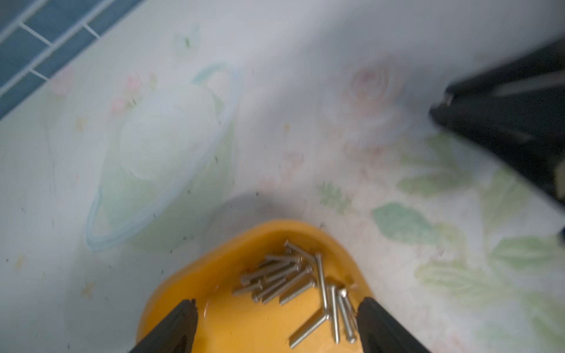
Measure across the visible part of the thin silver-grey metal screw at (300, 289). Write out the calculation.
True span ≈ 3.8 cm
Edges: (279, 303), (315, 280)
Apparent span = sqrt((315 - 279)^2 + (303 - 280)^2) = 43 px
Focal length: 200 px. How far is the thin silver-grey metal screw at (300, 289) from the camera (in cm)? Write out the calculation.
Distance from the camera = focal length * true span / apparent span = 200 * 3.8 / 43 = 17.7 cm
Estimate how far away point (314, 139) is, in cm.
19.8
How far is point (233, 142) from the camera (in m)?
0.220
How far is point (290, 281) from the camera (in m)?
0.180
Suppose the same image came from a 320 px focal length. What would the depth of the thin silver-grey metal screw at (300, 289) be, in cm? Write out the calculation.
Distance from the camera = focal length * true span / apparent span = 320 * 3.8 / 43 = 28.3 cm
